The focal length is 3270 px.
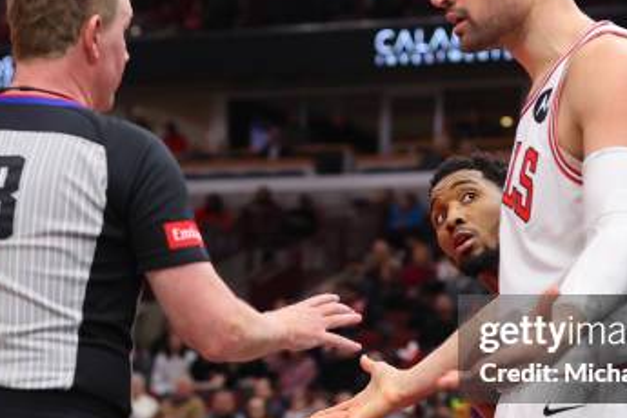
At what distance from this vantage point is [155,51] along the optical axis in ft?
194

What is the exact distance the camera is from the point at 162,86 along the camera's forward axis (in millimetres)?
64872

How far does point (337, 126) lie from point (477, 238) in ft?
181

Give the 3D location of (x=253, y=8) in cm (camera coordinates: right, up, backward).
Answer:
(-107, 357, -5819)

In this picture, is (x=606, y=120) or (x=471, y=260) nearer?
(x=606, y=120)

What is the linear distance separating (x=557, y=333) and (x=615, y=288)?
0.21 meters

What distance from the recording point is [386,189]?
5424 cm

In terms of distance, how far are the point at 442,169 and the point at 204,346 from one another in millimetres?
2494

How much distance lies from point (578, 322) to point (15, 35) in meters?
1.63

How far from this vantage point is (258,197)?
56051mm

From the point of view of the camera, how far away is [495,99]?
61.3m

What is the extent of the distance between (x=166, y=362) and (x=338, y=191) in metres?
14.8

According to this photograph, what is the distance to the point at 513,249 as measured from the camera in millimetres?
7951

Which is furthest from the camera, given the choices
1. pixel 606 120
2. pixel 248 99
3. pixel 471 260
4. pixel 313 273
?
pixel 248 99

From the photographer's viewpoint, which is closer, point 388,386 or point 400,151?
point 388,386

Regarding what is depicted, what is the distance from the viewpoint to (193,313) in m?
7.35

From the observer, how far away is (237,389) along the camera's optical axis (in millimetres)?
40443

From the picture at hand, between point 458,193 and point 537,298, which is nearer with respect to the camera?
point 537,298

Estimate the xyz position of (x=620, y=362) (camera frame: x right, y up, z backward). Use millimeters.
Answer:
(704, -352, -7493)

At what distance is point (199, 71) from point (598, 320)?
51460 mm

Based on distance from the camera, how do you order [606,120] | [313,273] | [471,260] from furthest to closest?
[313,273]
[471,260]
[606,120]

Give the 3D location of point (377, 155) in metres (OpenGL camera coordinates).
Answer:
(1.20, 1.01, -61.78)

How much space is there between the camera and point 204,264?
7.42 meters
